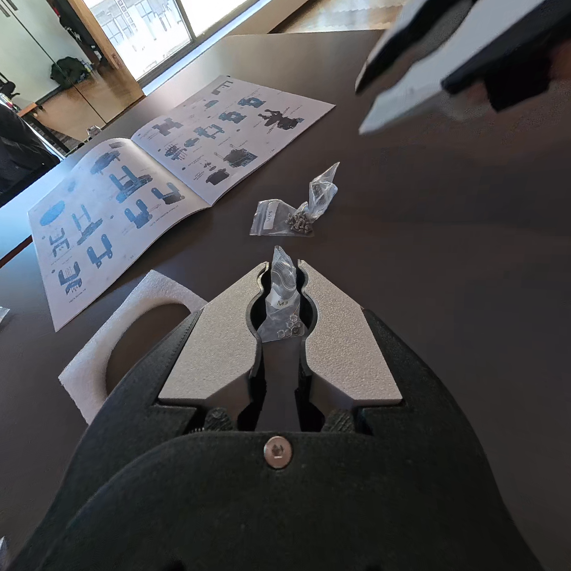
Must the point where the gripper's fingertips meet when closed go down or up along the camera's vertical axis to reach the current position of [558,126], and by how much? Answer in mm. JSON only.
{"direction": "up", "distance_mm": 123}

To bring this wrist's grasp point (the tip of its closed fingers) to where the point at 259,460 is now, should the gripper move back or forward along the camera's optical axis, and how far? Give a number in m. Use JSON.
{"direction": "back", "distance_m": 0.104}

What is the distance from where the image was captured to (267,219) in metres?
0.224

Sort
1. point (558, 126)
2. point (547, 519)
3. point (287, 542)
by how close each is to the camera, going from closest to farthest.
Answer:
point (287, 542) < point (547, 519) < point (558, 126)

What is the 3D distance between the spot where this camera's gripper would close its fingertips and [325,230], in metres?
0.084

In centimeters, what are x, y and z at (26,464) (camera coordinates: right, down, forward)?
(-20.1, 13.9, 18.6)

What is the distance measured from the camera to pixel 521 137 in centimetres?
21.3

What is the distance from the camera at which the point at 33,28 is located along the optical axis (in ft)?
6.978

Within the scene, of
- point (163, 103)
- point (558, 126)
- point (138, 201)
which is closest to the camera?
point (558, 126)

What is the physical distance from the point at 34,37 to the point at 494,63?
3.769 metres

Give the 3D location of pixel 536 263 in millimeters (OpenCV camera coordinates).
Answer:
(169, -15, 161)

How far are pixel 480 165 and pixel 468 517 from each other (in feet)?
0.859

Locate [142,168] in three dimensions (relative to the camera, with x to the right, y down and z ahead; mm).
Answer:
(-199, -163, 334)

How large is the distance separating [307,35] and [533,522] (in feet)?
2.166

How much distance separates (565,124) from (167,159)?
0.439 m

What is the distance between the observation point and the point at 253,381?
0.071 meters

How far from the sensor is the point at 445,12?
145 millimetres

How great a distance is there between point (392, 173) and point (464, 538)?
0.254 m

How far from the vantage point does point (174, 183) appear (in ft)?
1.014

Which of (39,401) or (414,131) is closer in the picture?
(39,401)

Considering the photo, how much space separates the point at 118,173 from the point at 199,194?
148 millimetres

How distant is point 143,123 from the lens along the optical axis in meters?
0.435

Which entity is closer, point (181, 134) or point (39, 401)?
point (39, 401)

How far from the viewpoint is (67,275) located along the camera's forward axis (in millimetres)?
282

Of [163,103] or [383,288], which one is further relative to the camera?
[163,103]

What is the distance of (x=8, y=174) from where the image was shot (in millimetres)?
1384

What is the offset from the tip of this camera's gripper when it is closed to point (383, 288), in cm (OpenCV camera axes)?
(7.4, 1.7, 2.7)
